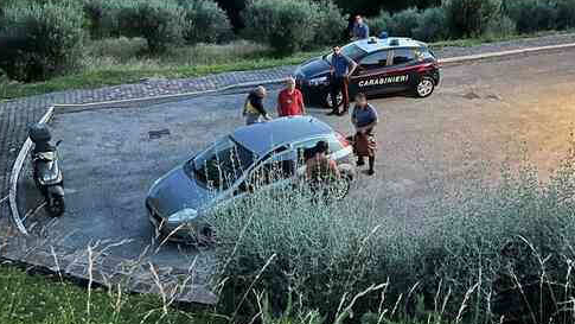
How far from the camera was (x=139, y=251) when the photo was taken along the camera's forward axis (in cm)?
1132

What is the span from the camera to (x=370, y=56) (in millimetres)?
16682

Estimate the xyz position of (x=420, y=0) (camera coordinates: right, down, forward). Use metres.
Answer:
(6.95, -8.44, 37.97)

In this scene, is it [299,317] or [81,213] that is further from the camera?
[81,213]

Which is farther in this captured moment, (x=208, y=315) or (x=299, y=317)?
(x=208, y=315)

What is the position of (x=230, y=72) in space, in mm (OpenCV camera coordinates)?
(-1519, -2381, 19714)

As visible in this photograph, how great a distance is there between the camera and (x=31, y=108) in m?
17.3

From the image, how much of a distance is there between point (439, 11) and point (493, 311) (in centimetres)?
2153

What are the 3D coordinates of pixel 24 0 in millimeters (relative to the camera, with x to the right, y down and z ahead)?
(-9557, -5869, 27058)

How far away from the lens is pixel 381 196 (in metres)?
12.6

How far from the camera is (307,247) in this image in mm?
6619

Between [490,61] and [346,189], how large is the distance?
10934 mm

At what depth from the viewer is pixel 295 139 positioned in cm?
1169

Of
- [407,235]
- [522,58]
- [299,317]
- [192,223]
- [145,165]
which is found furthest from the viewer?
[522,58]

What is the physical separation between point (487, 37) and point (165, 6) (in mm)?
11816

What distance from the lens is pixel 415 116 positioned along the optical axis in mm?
16154

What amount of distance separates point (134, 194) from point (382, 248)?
23.4 ft

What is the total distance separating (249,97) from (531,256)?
798 cm

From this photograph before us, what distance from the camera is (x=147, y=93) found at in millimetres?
18155

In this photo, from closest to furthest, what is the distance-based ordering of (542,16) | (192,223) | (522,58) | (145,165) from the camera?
(192,223) < (145,165) < (522,58) < (542,16)

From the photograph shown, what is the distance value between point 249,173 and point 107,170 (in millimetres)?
4108

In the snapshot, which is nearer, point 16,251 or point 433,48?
point 16,251

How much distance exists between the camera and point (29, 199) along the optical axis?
1304cm
